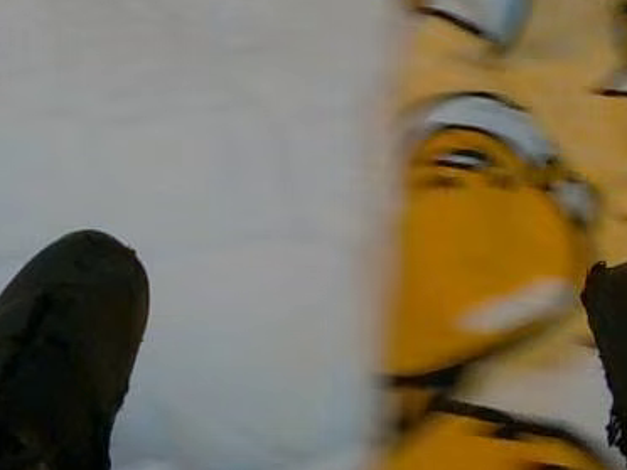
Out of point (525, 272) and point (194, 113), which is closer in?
point (525, 272)
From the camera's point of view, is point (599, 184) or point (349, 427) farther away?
point (599, 184)
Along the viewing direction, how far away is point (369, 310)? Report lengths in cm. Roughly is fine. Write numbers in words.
twenty-nine centimetres
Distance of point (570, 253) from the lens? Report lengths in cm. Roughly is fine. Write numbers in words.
twenty-eight centimetres
